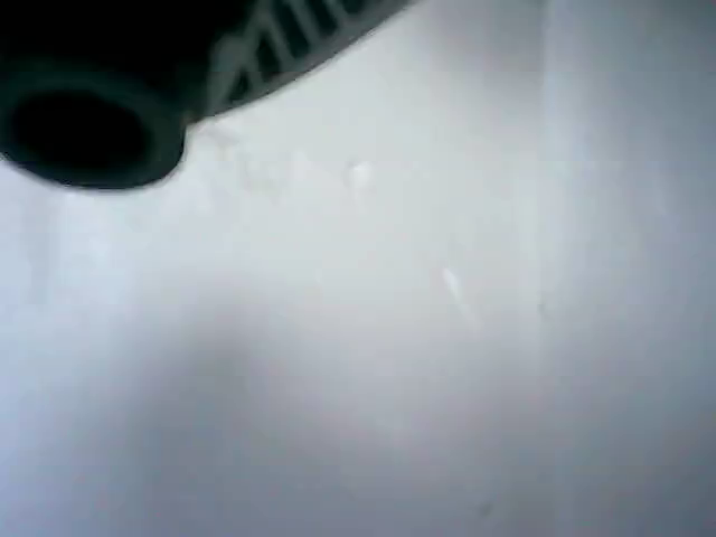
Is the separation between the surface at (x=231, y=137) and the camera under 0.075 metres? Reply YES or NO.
NO

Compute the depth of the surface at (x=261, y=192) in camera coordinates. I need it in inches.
7.0 inches

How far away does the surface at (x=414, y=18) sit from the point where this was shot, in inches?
6.4 inches

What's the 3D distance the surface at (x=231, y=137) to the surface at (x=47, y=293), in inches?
3.5 inches

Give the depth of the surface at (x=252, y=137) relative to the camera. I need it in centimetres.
17.1 centimetres

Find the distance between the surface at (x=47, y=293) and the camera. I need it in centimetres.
18.3 centimetres

